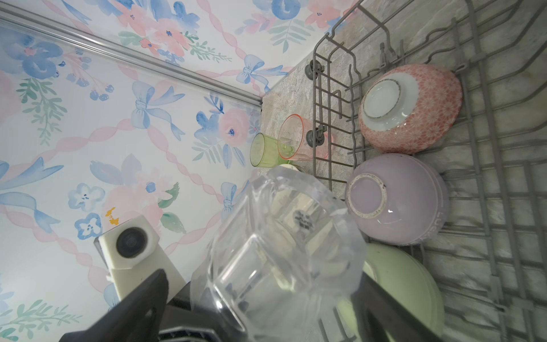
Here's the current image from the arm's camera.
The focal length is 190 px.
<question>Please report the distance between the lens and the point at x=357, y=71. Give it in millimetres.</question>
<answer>346</answer>
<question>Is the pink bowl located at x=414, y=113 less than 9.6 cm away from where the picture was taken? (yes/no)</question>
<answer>No</answer>
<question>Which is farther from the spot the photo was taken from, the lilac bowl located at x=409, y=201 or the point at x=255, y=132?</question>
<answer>point at x=255, y=132</answer>
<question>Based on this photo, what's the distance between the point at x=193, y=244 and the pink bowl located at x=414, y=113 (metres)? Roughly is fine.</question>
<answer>0.63</answer>
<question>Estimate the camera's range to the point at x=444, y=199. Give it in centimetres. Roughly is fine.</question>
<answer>21</answer>
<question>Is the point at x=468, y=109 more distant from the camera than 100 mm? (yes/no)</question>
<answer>Yes</answer>
